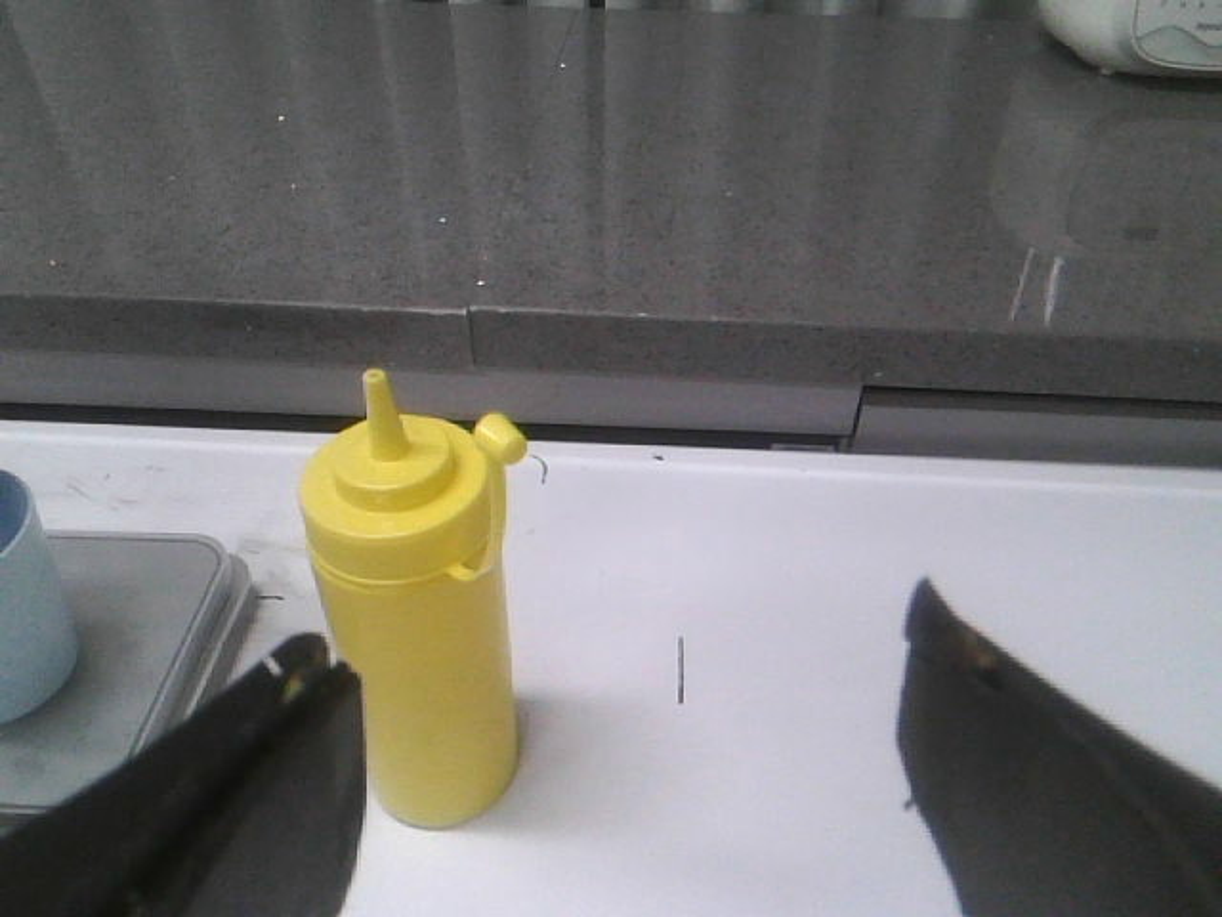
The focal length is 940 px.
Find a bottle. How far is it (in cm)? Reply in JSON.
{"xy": [405, 491], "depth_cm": 28.1}
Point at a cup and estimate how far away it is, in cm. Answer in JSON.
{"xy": [35, 619], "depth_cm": 35.3}
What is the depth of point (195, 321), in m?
0.521
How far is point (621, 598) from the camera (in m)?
0.473
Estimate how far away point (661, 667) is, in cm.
44.1
